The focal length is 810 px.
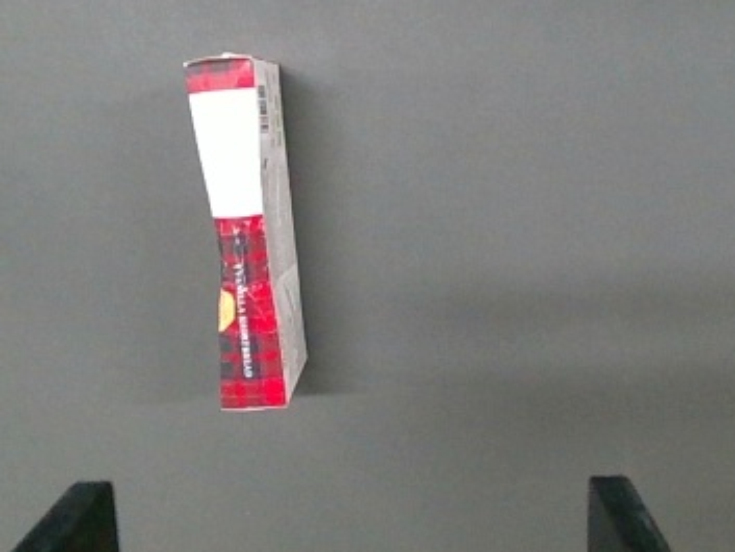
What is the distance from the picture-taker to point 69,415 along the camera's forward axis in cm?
59.0

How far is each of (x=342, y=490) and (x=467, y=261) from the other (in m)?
0.191

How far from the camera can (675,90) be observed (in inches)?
20.34

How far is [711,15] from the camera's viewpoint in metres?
0.504

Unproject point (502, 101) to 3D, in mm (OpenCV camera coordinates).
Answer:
(90, -116, 524)

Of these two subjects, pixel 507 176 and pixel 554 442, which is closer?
pixel 507 176

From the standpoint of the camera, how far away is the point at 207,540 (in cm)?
60.8

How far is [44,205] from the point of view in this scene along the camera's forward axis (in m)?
0.555

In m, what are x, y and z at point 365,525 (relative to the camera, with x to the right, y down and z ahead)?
(-0.001, 0.181, 0.601)

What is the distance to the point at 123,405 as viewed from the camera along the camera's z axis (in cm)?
58.6

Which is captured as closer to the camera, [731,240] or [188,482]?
[731,240]

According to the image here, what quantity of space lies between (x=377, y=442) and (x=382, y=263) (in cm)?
13.1

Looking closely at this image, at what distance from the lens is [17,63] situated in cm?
53.2

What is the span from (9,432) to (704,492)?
50.3 cm

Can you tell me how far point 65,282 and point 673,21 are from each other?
44.4cm

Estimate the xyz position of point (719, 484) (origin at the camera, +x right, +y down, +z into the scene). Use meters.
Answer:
(0.256, 0.151, 0.583)

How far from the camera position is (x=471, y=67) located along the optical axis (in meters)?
0.520

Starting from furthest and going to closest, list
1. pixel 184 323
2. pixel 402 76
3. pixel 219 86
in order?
1. pixel 184 323
2. pixel 402 76
3. pixel 219 86

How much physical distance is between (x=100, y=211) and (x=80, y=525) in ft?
1.489

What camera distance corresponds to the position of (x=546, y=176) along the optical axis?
0.534 metres

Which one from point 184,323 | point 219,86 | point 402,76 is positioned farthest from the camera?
point 184,323

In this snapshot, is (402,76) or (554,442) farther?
(554,442)

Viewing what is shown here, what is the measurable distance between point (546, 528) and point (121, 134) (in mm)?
410
